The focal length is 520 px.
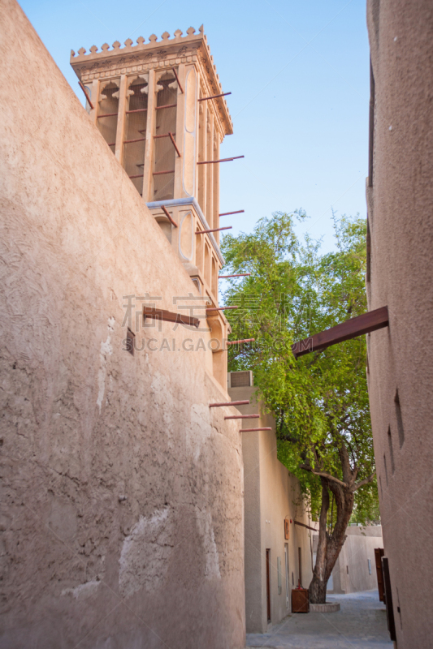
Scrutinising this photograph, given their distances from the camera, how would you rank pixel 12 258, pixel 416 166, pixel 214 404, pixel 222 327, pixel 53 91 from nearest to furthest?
pixel 416 166, pixel 12 258, pixel 53 91, pixel 214 404, pixel 222 327

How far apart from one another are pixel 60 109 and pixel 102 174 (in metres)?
0.77

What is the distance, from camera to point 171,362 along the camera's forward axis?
20.0 feet

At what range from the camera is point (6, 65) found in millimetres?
3359

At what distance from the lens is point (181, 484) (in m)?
6.01

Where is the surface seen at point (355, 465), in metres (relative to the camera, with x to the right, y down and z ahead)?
(4.41, 4.47, 16.39)

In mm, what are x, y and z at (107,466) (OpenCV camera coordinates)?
(-891, 1167, 4230)

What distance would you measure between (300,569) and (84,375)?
17.9 metres

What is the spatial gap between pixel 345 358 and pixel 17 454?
44.1 ft

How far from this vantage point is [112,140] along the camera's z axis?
13.1 meters

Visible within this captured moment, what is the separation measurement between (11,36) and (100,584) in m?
3.95

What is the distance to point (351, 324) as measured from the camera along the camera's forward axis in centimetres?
422

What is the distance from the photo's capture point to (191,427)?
6648 millimetres

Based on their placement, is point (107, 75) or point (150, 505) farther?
point (107, 75)

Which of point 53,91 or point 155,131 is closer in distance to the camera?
point 53,91

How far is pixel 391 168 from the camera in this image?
3.60 meters

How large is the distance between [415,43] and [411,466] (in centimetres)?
282

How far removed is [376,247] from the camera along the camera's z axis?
553cm

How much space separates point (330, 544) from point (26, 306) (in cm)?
1516

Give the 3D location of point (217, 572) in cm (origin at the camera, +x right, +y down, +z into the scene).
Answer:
(1, 347, 723)

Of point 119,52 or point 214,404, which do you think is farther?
point 119,52

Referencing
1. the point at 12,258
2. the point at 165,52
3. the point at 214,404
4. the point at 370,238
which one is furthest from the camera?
the point at 165,52

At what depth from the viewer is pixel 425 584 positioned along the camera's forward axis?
3.46 m
